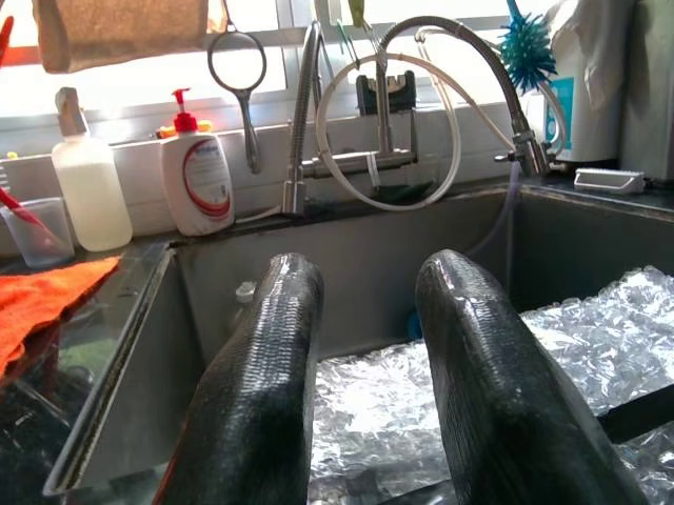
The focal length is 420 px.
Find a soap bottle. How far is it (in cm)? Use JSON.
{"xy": [195, 173], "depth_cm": 53.8}
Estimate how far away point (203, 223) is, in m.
0.553
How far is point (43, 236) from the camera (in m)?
0.501
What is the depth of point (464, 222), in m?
0.653
